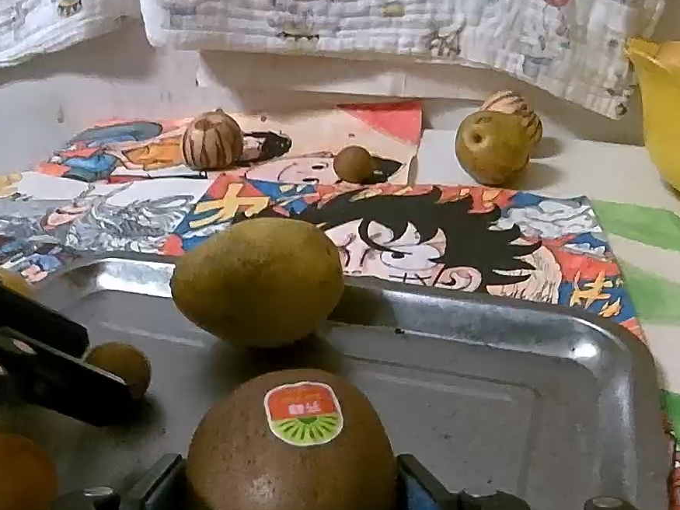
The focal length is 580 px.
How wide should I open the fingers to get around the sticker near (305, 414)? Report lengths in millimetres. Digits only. 16
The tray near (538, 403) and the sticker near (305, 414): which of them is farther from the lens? tray
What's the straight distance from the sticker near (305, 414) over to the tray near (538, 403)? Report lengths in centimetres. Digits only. 11.8
